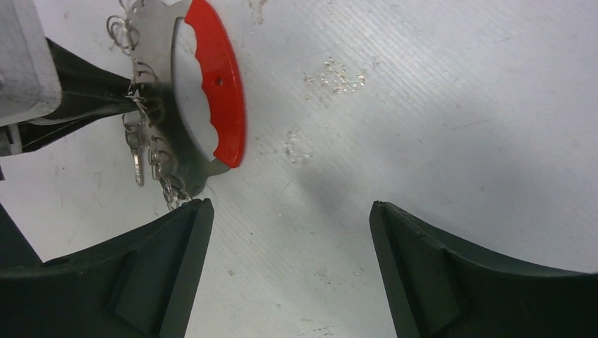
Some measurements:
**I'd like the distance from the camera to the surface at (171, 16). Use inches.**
About 8.6in.

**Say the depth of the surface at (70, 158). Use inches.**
About 11.3in.

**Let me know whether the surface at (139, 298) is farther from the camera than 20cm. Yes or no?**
No.

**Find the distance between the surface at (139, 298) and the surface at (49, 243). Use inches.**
About 13.1in.

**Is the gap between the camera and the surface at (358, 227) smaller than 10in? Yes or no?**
Yes.

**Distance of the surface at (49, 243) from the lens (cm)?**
About 32.3cm.

